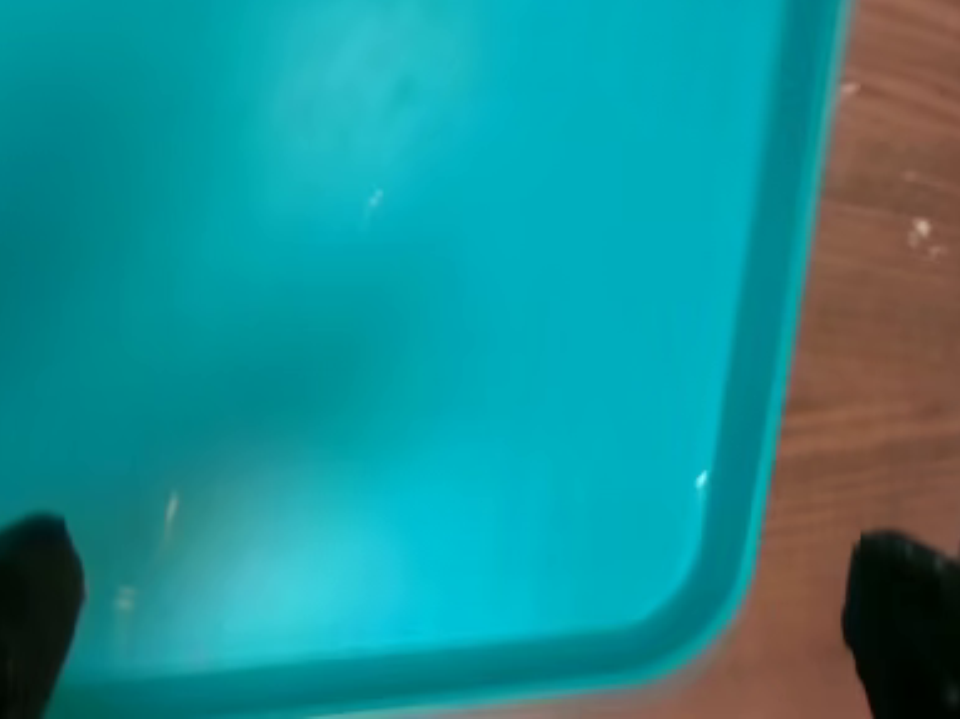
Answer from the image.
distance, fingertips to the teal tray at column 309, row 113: 6.9 in
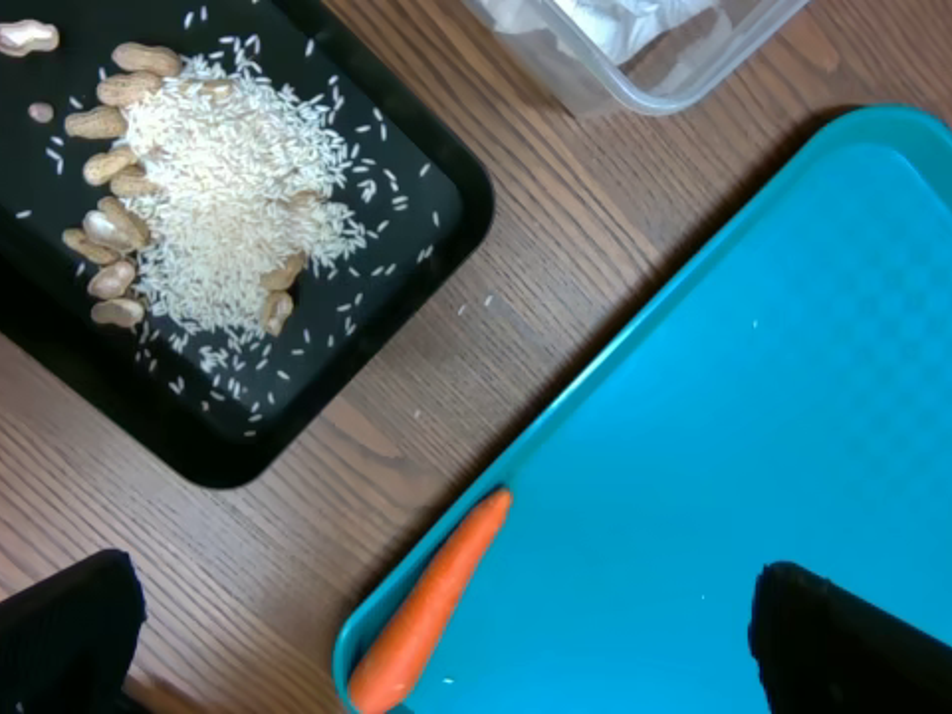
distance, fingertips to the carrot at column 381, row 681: 10.3 in
